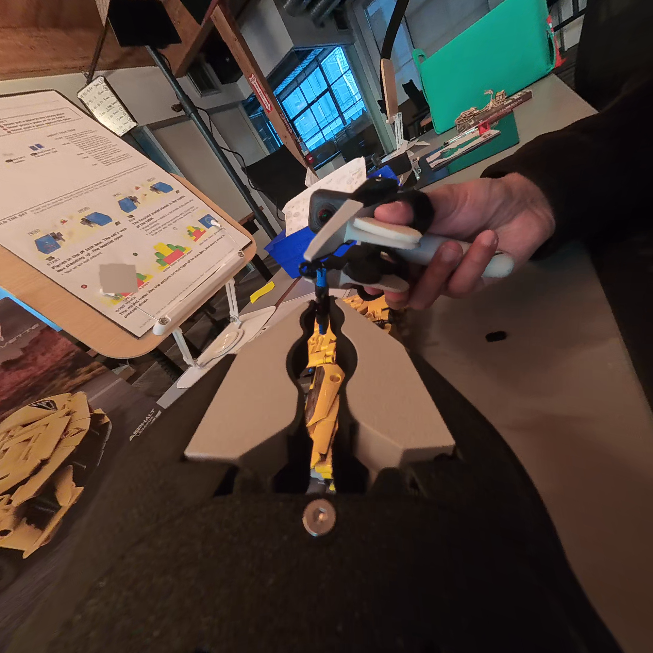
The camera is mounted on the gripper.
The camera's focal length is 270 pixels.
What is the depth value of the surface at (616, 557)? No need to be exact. In this image, the depth of the surface at (616, 557) is roughly 12 centimetres.
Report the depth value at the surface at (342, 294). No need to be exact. The range from the camera to the surface at (342, 294) is 48 centimetres.
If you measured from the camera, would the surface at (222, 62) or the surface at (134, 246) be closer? Weighing the surface at (222, 62) against the surface at (134, 246) for camera distance, the nearer is the surface at (134, 246).
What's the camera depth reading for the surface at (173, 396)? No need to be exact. The camera is separated from the surface at (173, 396) by 54 centimetres.
